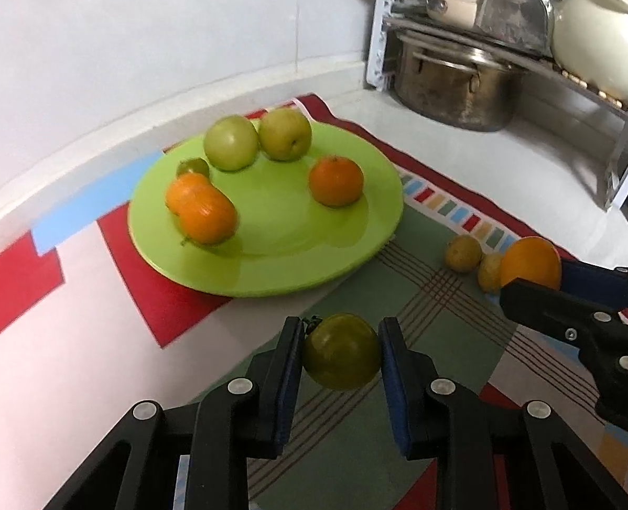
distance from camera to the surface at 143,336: 176mm
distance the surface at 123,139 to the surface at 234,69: 146mm
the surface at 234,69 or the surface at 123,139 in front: the surface at 123,139
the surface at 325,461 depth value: 134mm
